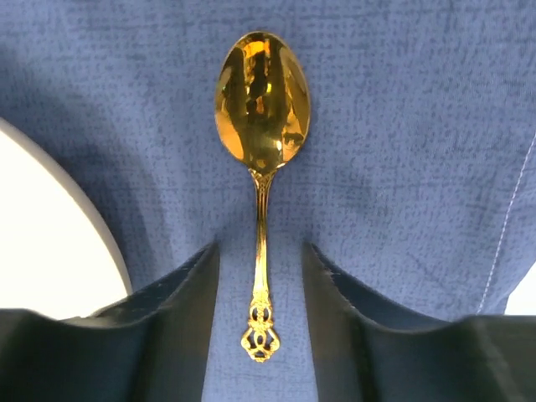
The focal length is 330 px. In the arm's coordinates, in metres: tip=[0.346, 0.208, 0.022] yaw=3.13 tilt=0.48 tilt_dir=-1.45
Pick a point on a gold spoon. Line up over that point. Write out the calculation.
Gold spoon: at (263, 104)
Where the gripper would land: (259, 248)
Offset right in the picture ≈ 0.002 m
Offset up in the picture ≈ 0.064 m
Picture right, in the arm's axes = (cos(yaw), sin(yaw)) = (cos(3.13), sin(3.13)) = (-1.000, 0.012)
Picture up, in the arm's axes = (-sin(yaw), cos(yaw)) = (-0.012, -1.000)
Move = offset right × picture right + offset up × picture up = 0.002 × (-1.000, 0.012) + 0.064 × (-0.012, -1.000) = (-0.003, -0.064) m
Goal = tip + move = (0.346, 0.208) + (-0.003, -0.064) = (0.343, 0.144) m
Distance to move = √((-0.003)² + (-0.064)²) = 0.064 m
Already lined up (within 0.02 m)? 0.064 ≥ 0.02, so no
